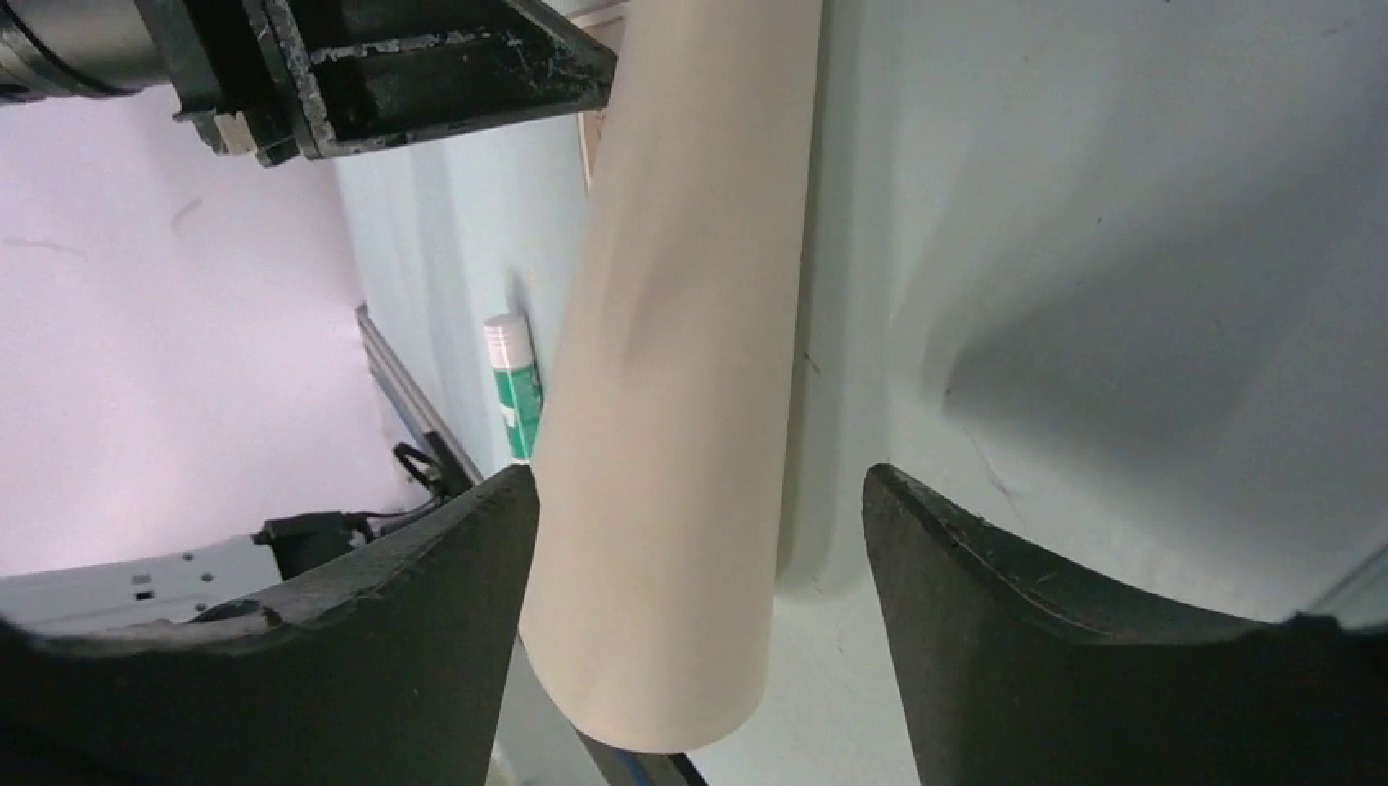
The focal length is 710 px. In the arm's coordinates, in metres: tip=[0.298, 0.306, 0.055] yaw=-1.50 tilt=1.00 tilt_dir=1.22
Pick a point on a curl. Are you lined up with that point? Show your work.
Curl: pixel (688, 411)
Going straight down, the gripper lands at: (849, 412)
Error right in the picture: about -0.014 m
Error up in the picture: about 0.007 m
Picture right, in the arm's axes = (cos(yaw), sin(yaw)) = (cos(-1.50), sin(-1.50)) = (0.071, -0.997)
Picture up, in the arm's axes = (-sin(yaw), cos(yaw)) = (0.997, 0.071)
Move = error right * picture right + error up * picture up = -0.014 * (0.071, -0.997) + 0.007 * (0.997, 0.071) = (0.006, 0.014) m
Goal = tip + move = (0.298, 0.306) + (0.006, 0.014) = (0.304, 0.320) m
Distance to move = sqrt(0.006^2 + 0.014^2) = 0.015 m
Lined up (within 0.02 m)? 0.015 < 0.02, so yes
